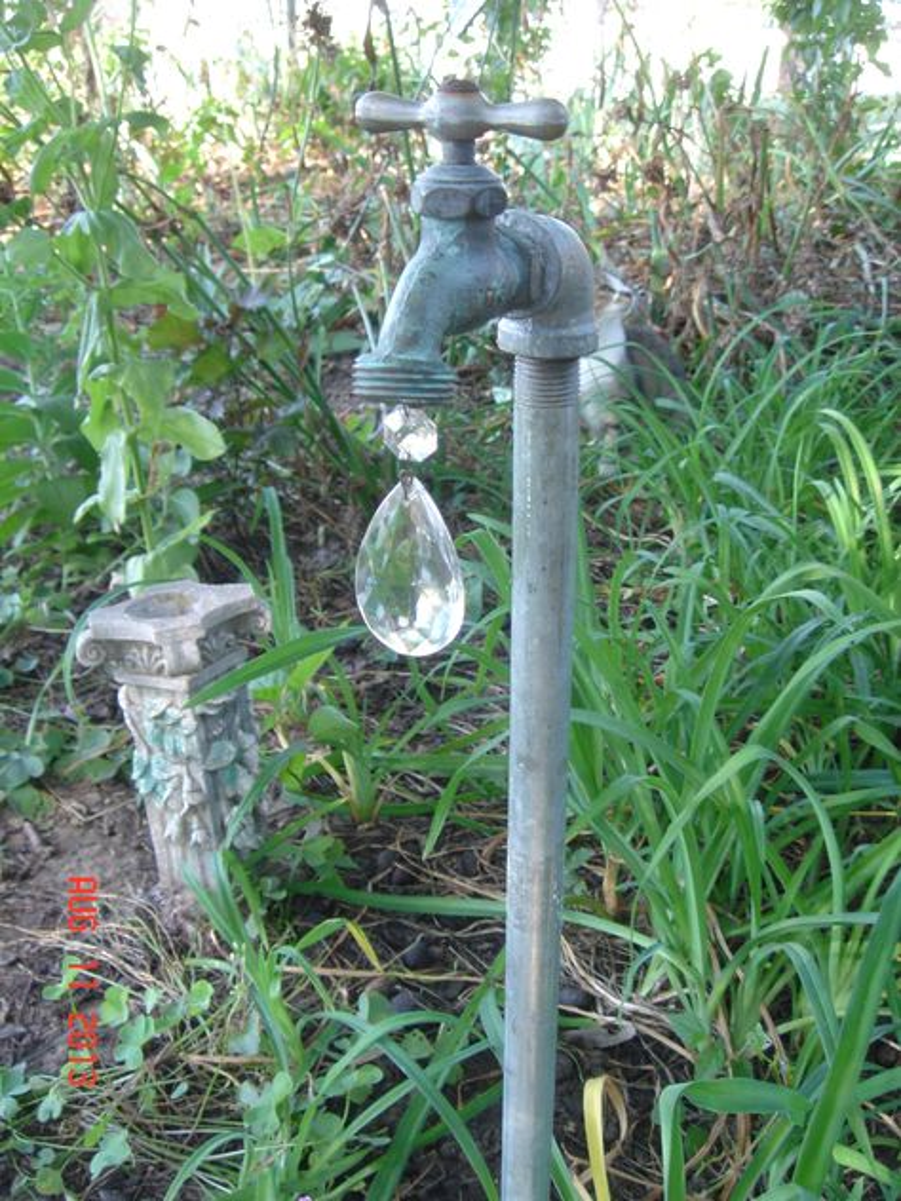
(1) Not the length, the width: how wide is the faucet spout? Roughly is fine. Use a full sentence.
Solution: To fit around the faucet spout, the fingers should spread 31 millimeters.
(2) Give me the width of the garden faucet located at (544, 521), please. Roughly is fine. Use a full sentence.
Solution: In reality, the garden faucet located at (544, 521) is 88 millimeters wide.
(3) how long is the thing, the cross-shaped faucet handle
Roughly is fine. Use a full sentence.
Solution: Lengthwise, the cross-shaped faucet handle comes in at around 72 millimeters.
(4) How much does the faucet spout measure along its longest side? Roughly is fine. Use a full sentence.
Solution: From one end to the other, the faucet spout is roughly 72 millimeters.
